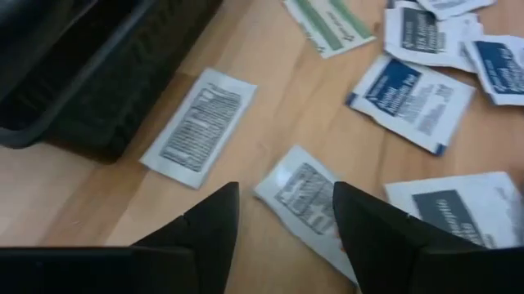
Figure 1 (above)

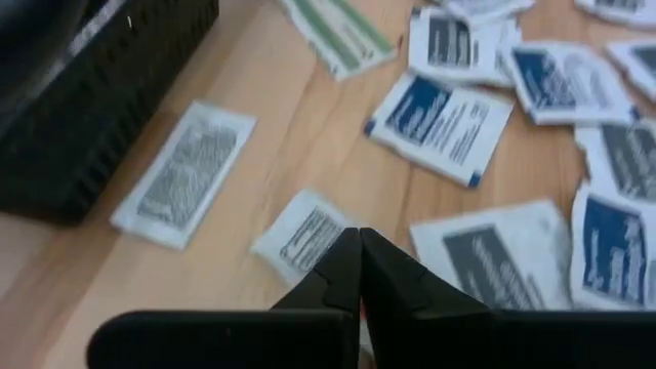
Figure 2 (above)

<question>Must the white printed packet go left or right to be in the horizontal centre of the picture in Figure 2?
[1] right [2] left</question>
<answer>2</answer>
